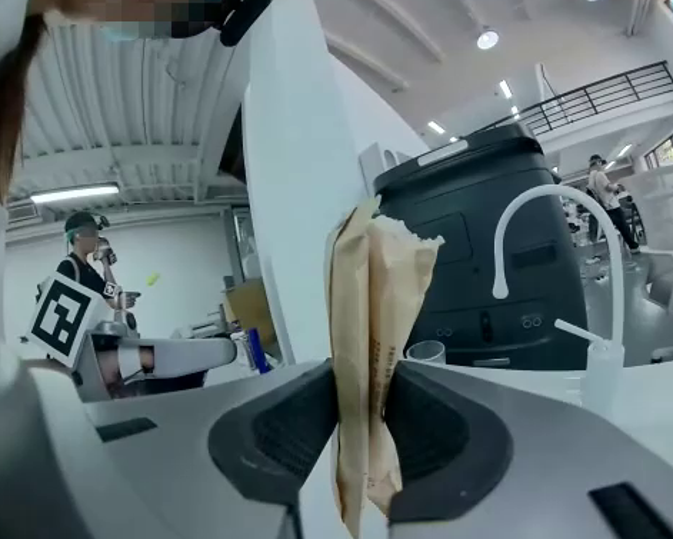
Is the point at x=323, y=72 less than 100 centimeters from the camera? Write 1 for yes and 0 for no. 1
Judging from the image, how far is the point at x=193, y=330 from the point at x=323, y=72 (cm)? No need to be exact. 168 centimeters
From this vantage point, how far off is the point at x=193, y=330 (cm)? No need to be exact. 139 centimeters
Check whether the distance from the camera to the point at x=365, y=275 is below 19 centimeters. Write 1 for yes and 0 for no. 1
